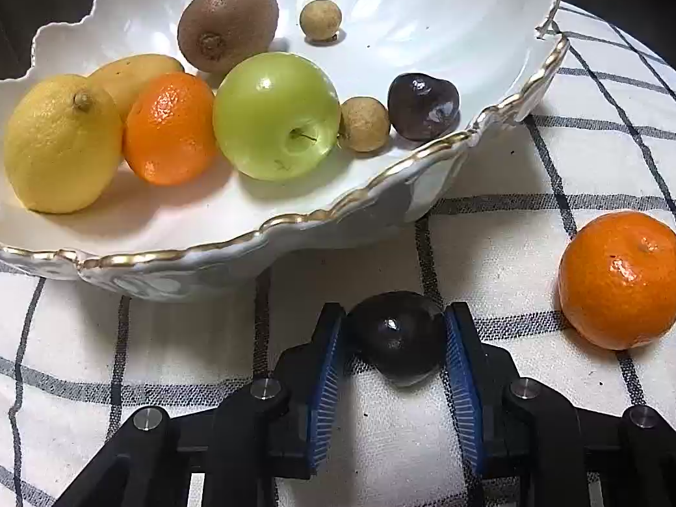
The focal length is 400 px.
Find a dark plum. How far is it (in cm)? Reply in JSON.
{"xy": [398, 344], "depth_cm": 10.7}
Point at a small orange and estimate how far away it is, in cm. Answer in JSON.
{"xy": [170, 127], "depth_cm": 13.2}
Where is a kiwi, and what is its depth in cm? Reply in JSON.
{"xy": [227, 25], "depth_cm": 17.2}
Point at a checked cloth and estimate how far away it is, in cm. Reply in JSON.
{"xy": [595, 162], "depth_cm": 17.4}
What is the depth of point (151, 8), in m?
0.214
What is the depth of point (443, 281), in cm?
13.8
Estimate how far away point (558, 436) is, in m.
0.063
